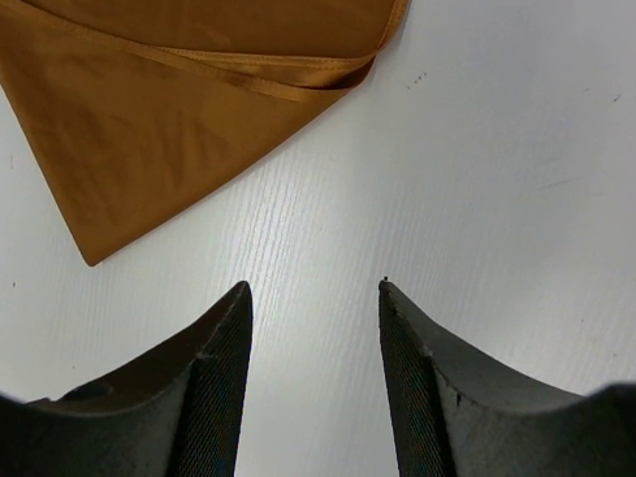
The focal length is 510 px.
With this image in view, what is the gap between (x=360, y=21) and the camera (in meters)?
0.292

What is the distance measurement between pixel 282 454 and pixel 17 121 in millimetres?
311

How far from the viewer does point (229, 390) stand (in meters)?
0.107

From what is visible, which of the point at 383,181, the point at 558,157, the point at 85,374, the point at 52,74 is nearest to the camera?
the point at 558,157

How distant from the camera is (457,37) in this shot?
279 mm

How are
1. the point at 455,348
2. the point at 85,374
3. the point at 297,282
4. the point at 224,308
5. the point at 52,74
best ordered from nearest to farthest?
the point at 455,348 → the point at 224,308 → the point at 297,282 → the point at 52,74 → the point at 85,374

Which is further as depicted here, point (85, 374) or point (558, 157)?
point (85, 374)

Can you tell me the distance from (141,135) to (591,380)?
0.316 metres

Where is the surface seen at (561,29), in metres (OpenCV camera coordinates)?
(0.130, -0.112, 0.263)

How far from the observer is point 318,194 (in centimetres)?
31.5

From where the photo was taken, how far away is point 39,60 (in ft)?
1.180

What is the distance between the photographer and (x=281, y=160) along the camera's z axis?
31.9 centimetres

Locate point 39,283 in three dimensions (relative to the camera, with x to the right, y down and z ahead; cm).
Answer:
(-21.4, 3.5, 39.0)

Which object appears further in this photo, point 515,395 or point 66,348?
point 66,348

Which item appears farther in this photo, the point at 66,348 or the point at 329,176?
the point at 66,348

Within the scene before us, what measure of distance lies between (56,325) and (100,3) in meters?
0.239

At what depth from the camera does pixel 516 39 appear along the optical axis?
0.270m

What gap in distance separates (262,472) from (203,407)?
0.974ft

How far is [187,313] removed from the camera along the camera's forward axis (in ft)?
1.159

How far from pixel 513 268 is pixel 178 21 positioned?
26.0cm

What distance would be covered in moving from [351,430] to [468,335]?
0.098 metres

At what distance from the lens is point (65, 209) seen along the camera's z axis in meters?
0.367

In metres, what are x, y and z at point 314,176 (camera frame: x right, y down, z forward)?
(-0.002, -0.039, 0.314)
